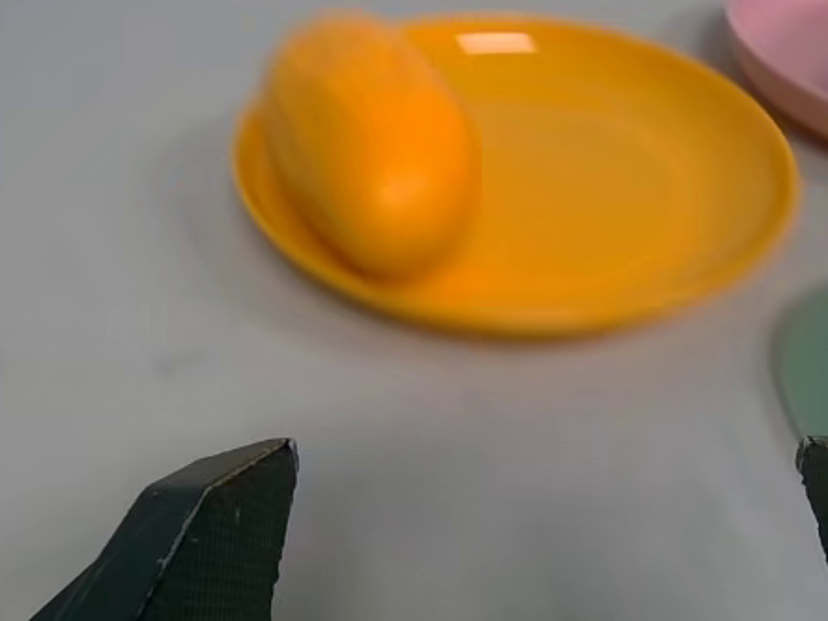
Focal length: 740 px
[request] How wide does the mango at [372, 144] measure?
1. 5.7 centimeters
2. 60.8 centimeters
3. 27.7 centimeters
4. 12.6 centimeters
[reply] 1
